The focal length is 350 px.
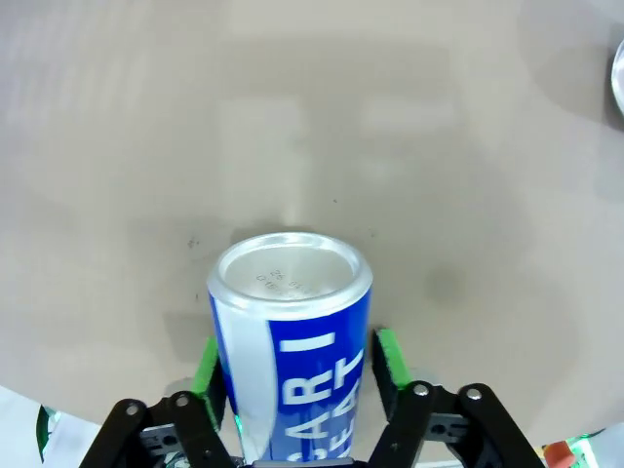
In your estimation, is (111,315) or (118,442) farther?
(111,315)

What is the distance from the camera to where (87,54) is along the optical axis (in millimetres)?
104

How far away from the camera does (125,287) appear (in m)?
0.146

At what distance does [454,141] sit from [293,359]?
94mm

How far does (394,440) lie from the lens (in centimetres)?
7.8

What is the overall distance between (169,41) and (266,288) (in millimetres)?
94

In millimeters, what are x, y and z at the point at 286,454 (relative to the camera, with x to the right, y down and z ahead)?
(-9, 74, 106)

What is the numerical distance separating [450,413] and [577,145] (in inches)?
4.76

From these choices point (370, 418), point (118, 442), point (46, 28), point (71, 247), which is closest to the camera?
point (118, 442)

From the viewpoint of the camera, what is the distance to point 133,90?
11.2 cm

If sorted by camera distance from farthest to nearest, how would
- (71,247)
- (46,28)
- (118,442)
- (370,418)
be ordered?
(370,418) → (71,247) → (46,28) → (118,442)

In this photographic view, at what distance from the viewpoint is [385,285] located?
144 millimetres

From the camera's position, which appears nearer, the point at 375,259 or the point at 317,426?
the point at 317,426

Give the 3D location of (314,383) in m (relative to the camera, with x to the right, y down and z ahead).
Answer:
(0.001, 0.043, 0.101)

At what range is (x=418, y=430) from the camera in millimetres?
81

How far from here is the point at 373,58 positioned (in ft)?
0.356

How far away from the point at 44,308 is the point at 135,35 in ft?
0.493

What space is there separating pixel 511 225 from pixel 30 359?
28.8cm

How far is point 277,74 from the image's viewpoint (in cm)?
11.1

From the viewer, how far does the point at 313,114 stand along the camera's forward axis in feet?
0.384

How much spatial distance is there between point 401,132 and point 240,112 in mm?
57

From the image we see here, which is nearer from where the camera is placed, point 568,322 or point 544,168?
point 544,168

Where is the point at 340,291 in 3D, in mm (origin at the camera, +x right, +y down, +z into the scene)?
(7, 13, 92)
